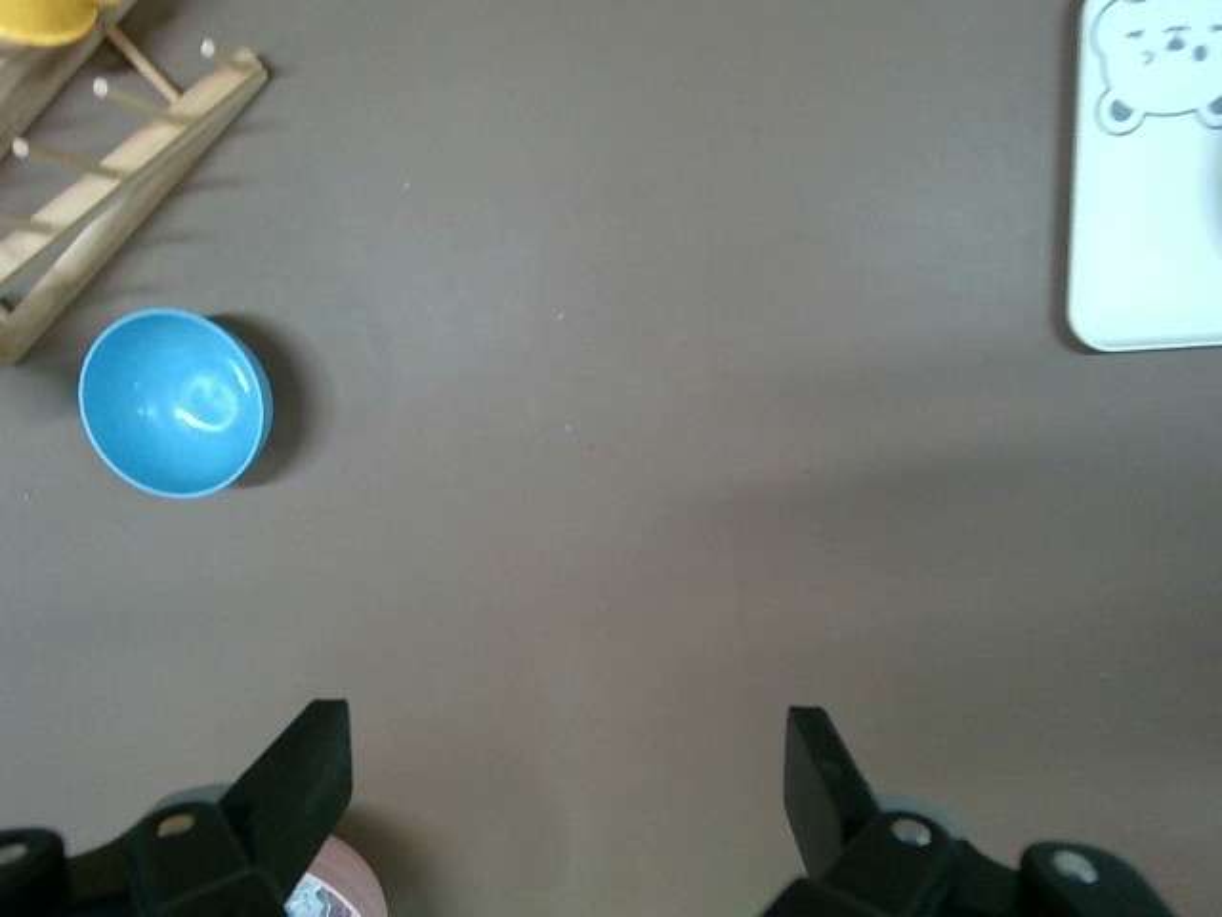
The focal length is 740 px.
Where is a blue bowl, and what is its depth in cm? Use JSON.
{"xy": [174, 402], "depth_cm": 56.5}
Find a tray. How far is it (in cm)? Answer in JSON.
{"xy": [1144, 285], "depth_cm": 54.7}
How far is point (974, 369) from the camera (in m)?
0.564
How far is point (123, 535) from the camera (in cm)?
60.1
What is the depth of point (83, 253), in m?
0.536
